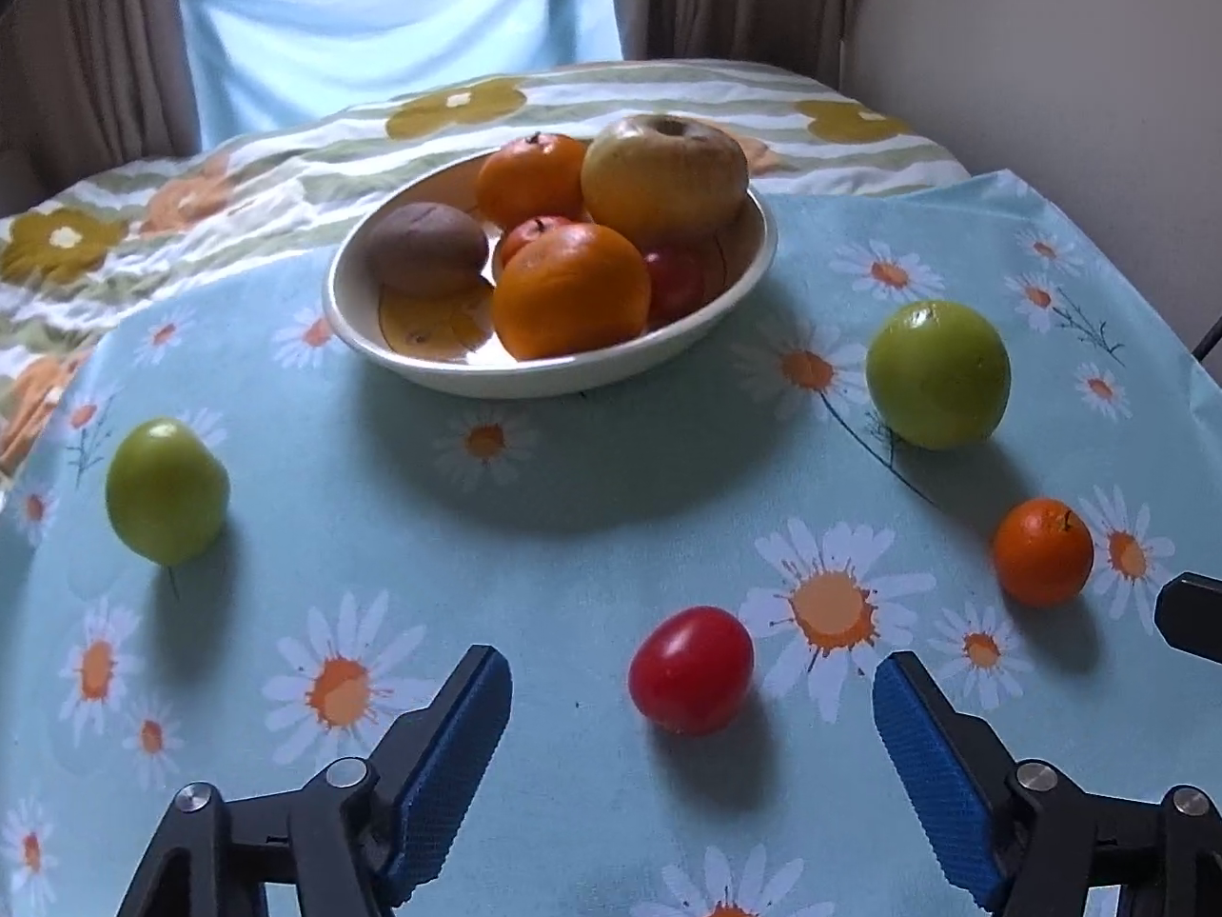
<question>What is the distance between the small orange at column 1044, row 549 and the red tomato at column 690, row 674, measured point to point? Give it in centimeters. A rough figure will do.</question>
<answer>11</answer>
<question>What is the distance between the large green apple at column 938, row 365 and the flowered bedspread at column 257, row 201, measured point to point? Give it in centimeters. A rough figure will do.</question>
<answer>101</answer>
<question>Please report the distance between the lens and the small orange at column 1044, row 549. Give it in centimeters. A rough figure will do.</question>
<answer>16</answer>
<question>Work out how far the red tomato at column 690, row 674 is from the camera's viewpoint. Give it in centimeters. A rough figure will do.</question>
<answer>13</answer>
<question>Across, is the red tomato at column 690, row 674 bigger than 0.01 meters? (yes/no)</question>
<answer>yes</answer>
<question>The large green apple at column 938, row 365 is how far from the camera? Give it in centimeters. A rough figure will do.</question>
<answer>18</answer>
